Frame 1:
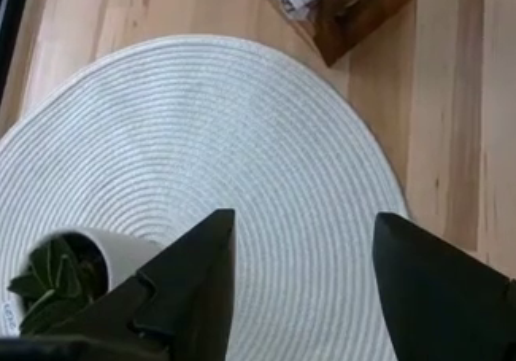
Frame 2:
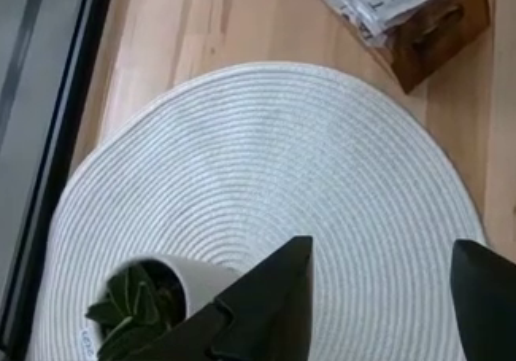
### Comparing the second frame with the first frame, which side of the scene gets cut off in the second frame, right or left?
right

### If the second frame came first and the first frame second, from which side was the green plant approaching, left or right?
right

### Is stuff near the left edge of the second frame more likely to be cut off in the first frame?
yes

